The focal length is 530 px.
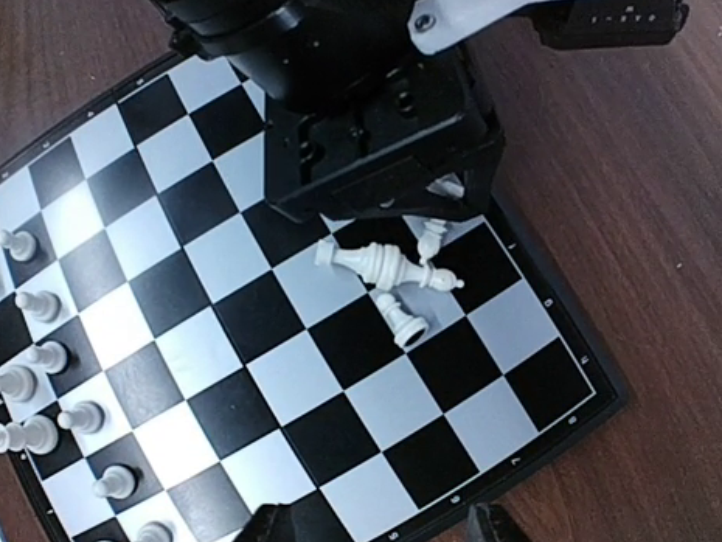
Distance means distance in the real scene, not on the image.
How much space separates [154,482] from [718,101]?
0.382 metres

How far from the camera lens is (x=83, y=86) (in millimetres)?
278

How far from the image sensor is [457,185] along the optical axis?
0.204 metres

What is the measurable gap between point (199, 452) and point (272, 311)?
0.240 ft

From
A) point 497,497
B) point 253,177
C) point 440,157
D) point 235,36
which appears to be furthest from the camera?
point 253,177

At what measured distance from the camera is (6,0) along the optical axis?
299 millimetres

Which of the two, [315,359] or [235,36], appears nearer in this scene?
[235,36]

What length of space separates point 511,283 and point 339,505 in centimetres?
12.5

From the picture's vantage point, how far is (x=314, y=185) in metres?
0.144

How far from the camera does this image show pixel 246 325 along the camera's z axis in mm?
232

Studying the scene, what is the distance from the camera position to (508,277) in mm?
233

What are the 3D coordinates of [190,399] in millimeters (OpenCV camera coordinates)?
(-77, 58, 226)

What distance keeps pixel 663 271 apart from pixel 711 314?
3.9cm

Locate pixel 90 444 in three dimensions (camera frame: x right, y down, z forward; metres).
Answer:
(-0.130, 0.084, 0.222)

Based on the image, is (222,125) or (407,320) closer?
(407,320)

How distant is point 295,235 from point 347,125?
0.101 m

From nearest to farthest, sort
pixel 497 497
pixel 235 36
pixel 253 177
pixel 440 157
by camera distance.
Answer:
pixel 235 36
pixel 440 157
pixel 497 497
pixel 253 177

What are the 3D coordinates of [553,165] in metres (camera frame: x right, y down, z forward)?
(0.101, -0.055, 0.260)

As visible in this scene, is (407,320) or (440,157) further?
(407,320)

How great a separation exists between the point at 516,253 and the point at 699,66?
0.194m

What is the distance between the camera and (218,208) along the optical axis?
24.3cm

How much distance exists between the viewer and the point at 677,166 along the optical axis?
259 millimetres

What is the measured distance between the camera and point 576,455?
0.232 metres
